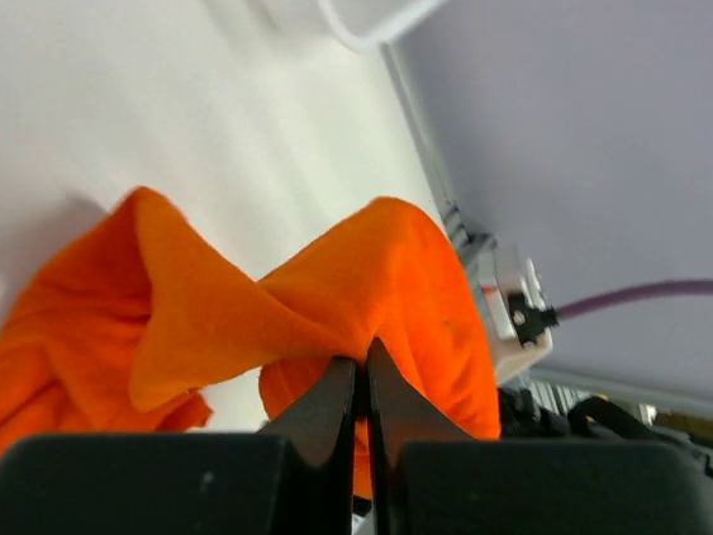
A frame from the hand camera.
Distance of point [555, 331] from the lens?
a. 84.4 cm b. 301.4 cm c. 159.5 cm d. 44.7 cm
a. 84.4 cm
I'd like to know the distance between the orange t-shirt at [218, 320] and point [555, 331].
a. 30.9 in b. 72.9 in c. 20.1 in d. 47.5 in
a. 30.9 in
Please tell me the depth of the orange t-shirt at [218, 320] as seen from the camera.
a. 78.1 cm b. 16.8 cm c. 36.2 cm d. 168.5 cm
b. 16.8 cm
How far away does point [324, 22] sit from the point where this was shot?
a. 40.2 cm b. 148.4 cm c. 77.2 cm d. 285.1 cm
a. 40.2 cm
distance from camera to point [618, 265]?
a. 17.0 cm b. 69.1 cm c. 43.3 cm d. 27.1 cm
b. 69.1 cm
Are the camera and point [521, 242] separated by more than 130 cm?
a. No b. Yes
a. No
